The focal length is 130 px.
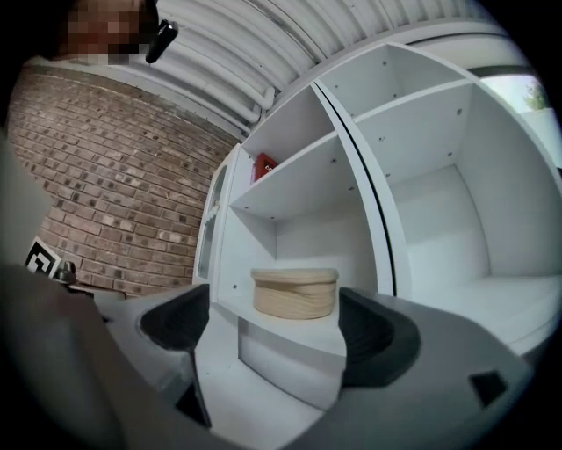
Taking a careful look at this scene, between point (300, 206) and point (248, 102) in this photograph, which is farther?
point (248, 102)

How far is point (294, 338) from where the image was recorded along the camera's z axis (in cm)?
14.9

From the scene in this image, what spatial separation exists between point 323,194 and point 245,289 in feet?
1.29

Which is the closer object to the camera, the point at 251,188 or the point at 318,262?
the point at 251,188

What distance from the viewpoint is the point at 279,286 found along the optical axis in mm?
242

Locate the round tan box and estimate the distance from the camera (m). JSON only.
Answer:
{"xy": [296, 292], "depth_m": 0.220}

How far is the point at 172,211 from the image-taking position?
0.64m

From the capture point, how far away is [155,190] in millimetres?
589

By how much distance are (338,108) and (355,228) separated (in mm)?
312

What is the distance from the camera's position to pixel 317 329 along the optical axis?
6.54 inches

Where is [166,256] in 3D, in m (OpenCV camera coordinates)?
(-0.564, 0.174, 0.574)

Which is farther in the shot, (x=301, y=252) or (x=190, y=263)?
(x=190, y=263)

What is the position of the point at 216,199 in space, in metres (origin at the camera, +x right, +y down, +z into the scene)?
(-0.291, -0.117, 0.638)

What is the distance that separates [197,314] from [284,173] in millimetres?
298

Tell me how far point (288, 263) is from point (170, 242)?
0.62 meters

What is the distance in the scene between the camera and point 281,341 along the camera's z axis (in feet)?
1.62

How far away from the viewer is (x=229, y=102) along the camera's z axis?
30.65 inches

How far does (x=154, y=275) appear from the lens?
506mm
